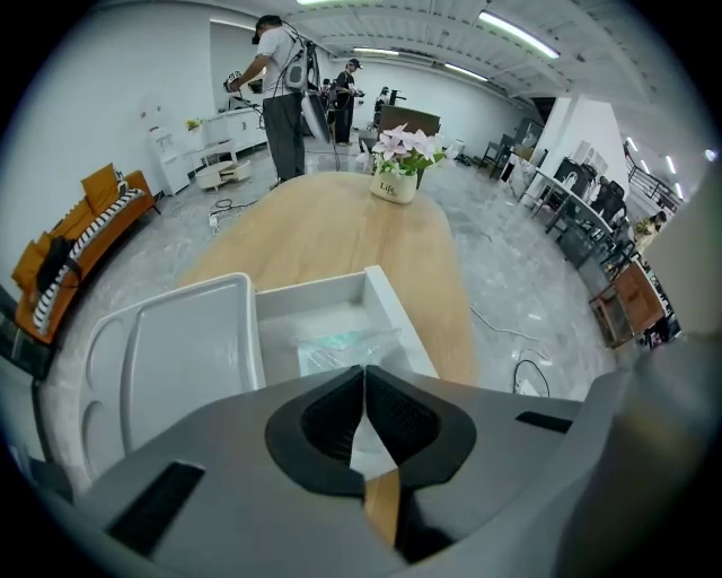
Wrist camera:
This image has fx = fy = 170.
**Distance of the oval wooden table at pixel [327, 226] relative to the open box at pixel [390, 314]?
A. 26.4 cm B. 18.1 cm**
A

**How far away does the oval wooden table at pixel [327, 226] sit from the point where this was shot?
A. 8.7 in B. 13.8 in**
B

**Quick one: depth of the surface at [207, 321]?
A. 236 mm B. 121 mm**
B

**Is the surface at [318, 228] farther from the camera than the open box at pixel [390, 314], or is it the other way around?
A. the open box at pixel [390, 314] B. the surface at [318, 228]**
B

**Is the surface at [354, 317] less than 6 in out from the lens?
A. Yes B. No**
B

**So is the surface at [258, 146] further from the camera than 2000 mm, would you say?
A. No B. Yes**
B

